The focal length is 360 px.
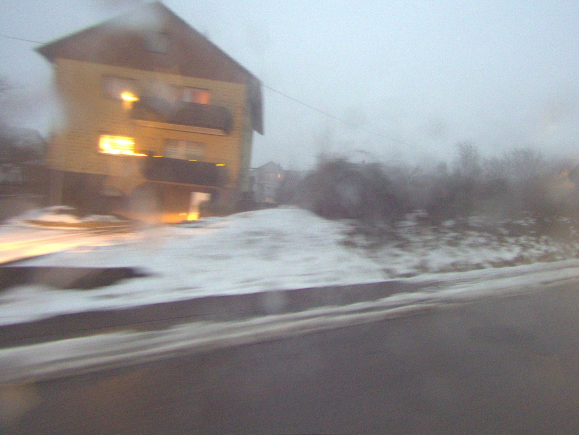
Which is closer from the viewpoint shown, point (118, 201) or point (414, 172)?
point (414, 172)

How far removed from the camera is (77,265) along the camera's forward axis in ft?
19.8

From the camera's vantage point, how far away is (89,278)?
6049 mm

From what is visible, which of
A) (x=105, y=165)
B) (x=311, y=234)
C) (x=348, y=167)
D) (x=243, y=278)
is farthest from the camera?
(x=105, y=165)

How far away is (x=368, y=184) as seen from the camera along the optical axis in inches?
412

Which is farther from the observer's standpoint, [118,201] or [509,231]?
[118,201]

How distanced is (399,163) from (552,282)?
518 centimetres

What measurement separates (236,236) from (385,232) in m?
4.23

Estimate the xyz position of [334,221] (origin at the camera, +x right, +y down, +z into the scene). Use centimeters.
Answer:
(124, 10, 963)

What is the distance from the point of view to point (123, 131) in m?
19.3

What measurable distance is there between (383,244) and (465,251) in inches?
122

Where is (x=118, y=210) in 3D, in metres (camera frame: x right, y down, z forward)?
(-8.88, -0.35, 19.20)

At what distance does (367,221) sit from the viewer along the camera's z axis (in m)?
9.67

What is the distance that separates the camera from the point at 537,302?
6444 millimetres

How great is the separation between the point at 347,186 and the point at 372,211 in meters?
1.01

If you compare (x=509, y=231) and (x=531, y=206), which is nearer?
(x=509, y=231)

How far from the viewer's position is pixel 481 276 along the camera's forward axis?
8.29 metres

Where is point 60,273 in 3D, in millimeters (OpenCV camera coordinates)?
(-3627, 852, 5903)

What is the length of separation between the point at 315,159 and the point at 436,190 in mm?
4336

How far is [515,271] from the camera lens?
921 cm

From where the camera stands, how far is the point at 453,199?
1254cm

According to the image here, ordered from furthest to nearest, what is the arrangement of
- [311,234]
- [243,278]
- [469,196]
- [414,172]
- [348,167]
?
[469,196] > [414,172] > [348,167] > [311,234] > [243,278]

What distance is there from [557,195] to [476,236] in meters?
9.08
